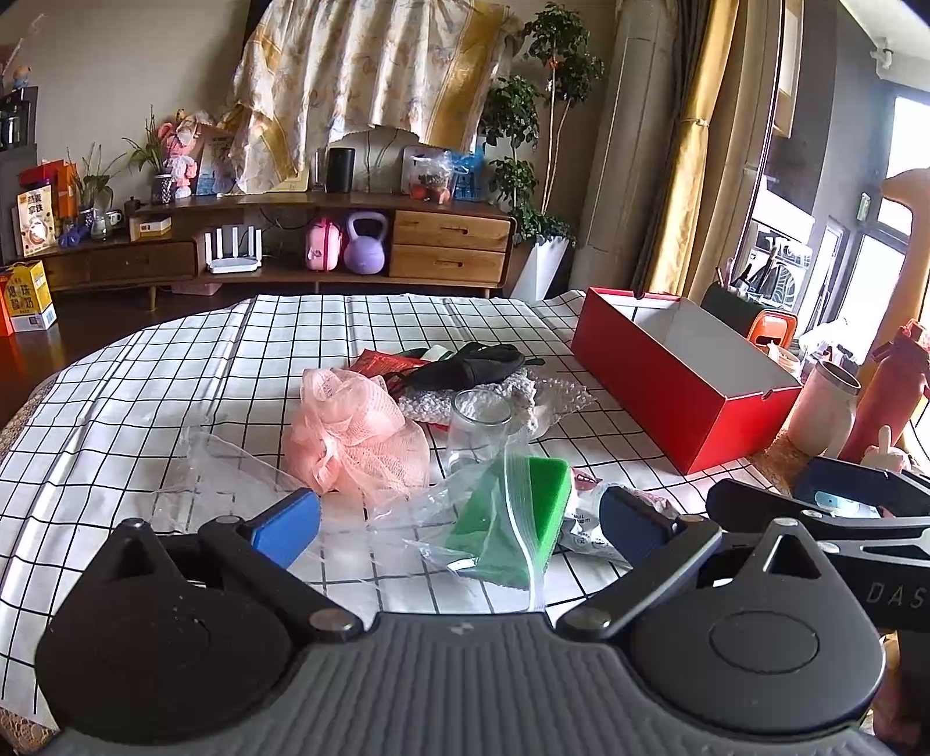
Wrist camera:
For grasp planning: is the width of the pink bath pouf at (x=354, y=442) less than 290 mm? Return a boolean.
true
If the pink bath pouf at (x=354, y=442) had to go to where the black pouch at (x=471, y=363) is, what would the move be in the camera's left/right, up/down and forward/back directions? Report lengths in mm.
right: 91, then up: 62, then forward: 37
